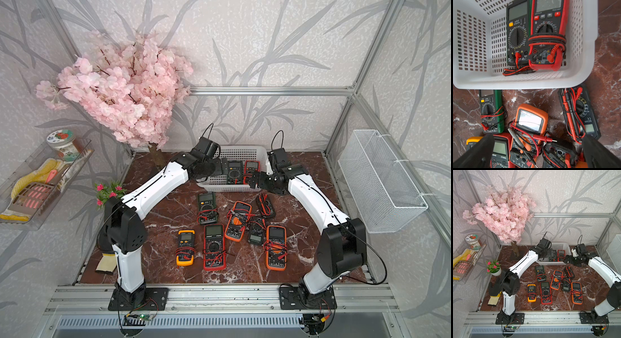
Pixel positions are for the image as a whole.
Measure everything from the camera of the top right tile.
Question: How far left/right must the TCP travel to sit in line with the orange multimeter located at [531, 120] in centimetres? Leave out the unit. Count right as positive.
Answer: -1.7

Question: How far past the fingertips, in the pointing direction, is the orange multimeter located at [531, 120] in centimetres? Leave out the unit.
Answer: 10.8

